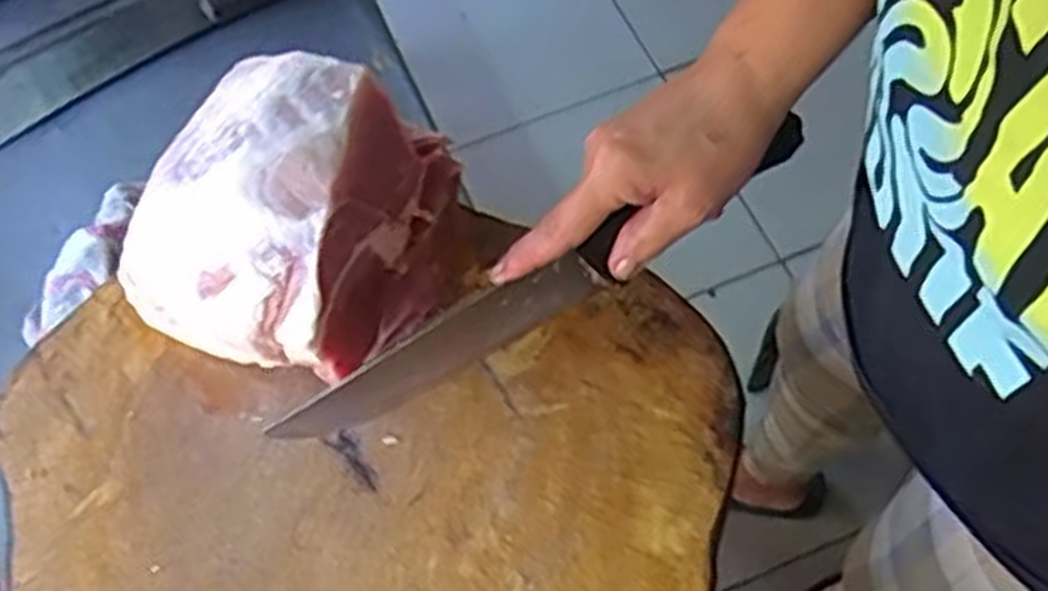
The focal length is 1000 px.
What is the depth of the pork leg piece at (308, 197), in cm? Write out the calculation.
Edge pixels: (124, 238), (457, 238)
Real size across the line of sight ≈ 18.9 cm
Size in the image = 457 - 124 = 333 px
Depth = focal length * real size / size in the image = 1000 * 18.9 / 333 = 56.8 cm
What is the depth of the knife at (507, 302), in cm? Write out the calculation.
Edge pixels: (286, 438), (803, 135)
Real size across the line of sight ≈ 31.8 cm
Size in the image = sqrt((803 - 286)^2 + (438 - 135)^2) = 599 px
Depth = focal length * real size / size in the image = 1000 * 31.8 / 599 = 53.1 cm
